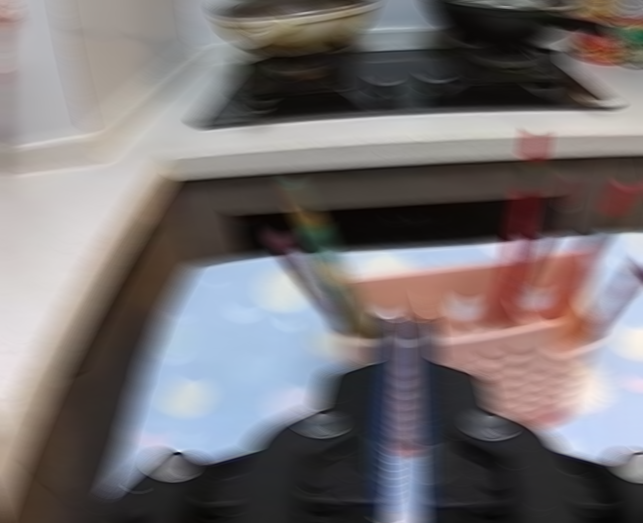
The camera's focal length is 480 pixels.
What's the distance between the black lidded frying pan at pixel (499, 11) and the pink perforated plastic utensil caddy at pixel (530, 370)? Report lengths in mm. 692mm
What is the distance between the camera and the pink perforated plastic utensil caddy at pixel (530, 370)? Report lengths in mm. 316mm
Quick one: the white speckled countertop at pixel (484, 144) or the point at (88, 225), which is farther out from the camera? The white speckled countertop at pixel (484, 144)
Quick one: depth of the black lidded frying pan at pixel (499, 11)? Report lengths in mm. 733mm
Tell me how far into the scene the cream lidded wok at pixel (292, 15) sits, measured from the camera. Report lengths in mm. 773mm
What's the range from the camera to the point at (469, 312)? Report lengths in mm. 354mm
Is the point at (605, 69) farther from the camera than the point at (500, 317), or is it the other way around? The point at (605, 69)
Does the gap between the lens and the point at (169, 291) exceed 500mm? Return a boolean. True
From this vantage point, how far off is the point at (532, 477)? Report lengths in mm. 66mm
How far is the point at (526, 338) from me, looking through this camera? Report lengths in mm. 284mm
